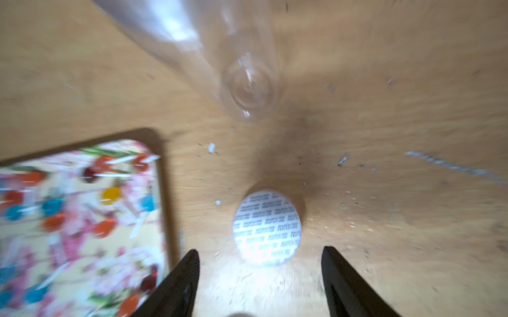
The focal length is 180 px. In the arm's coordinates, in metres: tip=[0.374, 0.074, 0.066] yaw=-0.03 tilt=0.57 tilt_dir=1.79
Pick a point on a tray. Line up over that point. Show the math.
Tray: at (158, 228)
Spot straight below the gripper: (266, 232)
Error right in the picture ~ -0.099 m
Error up in the picture ~ -0.004 m
Picture right, in the arm's axes = (cos(yaw), sin(yaw)) = (cos(-0.03), sin(-0.03)) = (1.000, -0.030)
Picture up, in the arm's axes = (-sin(yaw), cos(yaw)) = (0.030, 1.000)
Move = error right * picture right + error up * picture up = -0.099 * (1.000, -0.030) + (-0.004) * (0.030, 1.000) = (-0.099, -0.001) m
New position = tip + move = (0.374, 0.074) + (-0.099, -0.001) = (0.275, 0.073) m
Length of the move = sqrt((-0.099)**2 + (-0.001)**2) = 0.099 m
Lined up before the move (within 0.02 m)? 0.099 >= 0.02, so no
